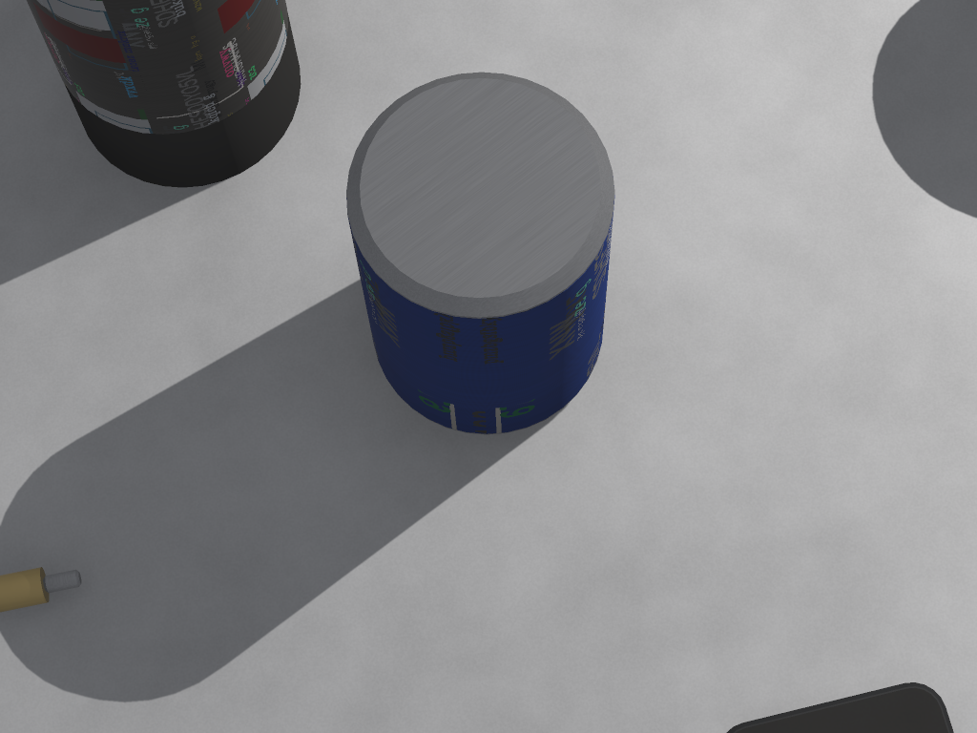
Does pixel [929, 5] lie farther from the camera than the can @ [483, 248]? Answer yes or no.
Yes
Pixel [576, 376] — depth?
About 646 millimetres from the camera.
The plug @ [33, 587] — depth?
About 639 millimetres.
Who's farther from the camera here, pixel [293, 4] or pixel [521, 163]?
Farther: pixel [293, 4]
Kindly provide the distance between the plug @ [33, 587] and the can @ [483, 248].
I get 184 millimetres.
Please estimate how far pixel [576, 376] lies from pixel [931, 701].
Close to 144 millimetres.
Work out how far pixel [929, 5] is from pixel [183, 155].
257 millimetres or so.
